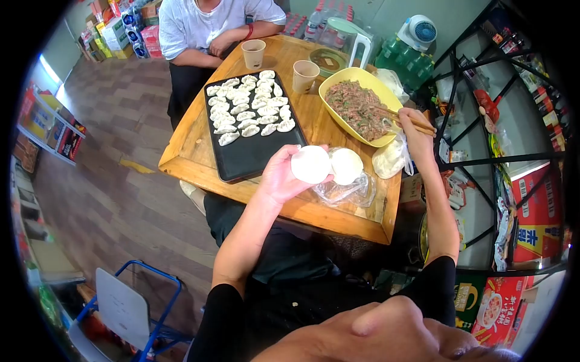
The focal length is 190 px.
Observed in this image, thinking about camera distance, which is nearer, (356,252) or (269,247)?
(269,247)

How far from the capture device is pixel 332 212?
445 millimetres

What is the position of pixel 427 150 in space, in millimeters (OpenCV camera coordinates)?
(257, -65, 286)

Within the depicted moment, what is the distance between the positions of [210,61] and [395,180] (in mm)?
794

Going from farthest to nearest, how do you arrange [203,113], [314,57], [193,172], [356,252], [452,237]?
[356,252] → [314,57] → [203,113] → [193,172] → [452,237]

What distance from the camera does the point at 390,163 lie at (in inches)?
17.51

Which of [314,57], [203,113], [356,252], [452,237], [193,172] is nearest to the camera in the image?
[452,237]

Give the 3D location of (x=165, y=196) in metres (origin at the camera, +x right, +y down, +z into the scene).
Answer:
(-0.806, 0.074, 0.954)

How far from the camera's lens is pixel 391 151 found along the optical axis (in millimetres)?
431

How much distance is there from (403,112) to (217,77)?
53.8 centimetres

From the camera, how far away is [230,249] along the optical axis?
1.138ft

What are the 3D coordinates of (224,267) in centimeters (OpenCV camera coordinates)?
(-14.9, 17.7, 34.7)

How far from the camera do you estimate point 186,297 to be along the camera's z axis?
83.4cm

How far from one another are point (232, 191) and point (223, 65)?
1.444 ft

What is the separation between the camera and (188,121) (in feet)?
1.426

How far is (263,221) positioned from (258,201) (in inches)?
1.59

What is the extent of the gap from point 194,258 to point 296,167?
2.910 feet

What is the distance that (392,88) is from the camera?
507mm

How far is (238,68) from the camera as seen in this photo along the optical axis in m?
0.507

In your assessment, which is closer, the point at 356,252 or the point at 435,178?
the point at 435,178

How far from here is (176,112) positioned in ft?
2.043

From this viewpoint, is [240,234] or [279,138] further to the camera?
[279,138]

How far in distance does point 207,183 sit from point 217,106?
21.1 centimetres
